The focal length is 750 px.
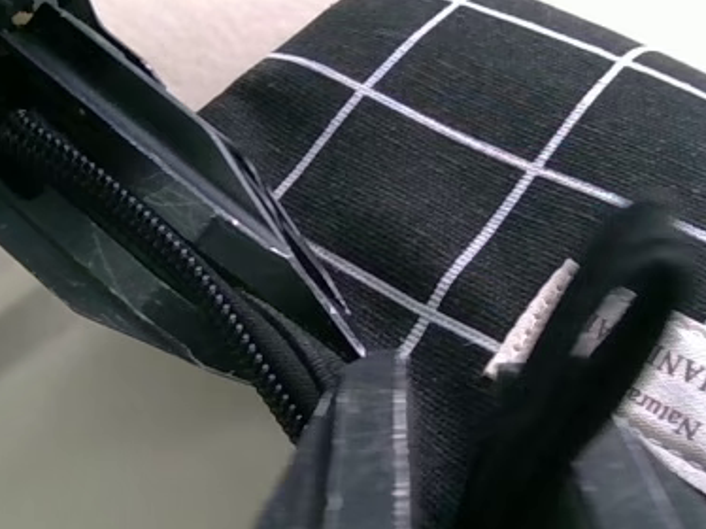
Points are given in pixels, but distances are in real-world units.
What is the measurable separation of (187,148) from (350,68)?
0.062 meters

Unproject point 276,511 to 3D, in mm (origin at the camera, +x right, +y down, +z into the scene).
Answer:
(-7, 21, 64)

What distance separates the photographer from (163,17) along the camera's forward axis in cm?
21.4

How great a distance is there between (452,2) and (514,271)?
7.8 cm

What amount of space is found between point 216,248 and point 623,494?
69 millimetres

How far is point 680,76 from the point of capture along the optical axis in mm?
158

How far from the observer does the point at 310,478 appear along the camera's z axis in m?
0.067

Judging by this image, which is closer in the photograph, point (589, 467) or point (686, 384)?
point (589, 467)

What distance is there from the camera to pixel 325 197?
0.498 feet

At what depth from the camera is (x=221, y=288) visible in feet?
0.369

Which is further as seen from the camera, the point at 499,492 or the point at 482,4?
the point at 482,4

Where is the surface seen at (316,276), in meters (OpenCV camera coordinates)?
(-0.006, 0.002, 0.124)

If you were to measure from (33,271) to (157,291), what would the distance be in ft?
0.076

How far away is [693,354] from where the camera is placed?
0.402ft

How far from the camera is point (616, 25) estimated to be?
0.183 metres

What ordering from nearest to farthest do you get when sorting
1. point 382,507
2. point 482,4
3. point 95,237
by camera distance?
point 382,507 → point 95,237 → point 482,4

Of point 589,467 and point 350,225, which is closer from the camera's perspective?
point 589,467

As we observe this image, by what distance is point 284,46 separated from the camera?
0.591 ft

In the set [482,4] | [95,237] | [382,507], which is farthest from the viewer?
[482,4]

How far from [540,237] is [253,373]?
61mm

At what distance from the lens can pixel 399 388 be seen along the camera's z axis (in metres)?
0.082

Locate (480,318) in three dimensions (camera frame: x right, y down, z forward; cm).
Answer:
(2.2, 1.0, 13.0)
